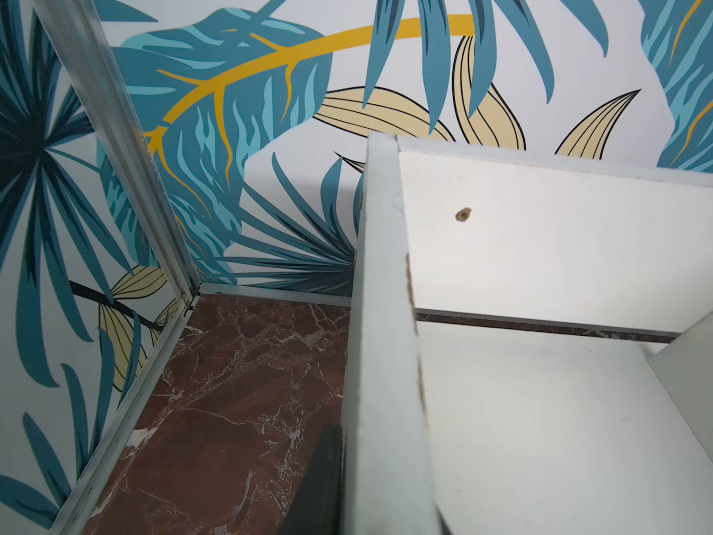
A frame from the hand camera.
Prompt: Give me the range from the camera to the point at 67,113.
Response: 31.0 centimeters

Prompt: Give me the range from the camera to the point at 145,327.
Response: 46.2 centimeters

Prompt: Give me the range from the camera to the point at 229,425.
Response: 37.6 centimeters

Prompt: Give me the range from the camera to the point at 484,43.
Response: 30.0 centimeters

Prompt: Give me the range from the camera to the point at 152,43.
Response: 31.2 centimeters

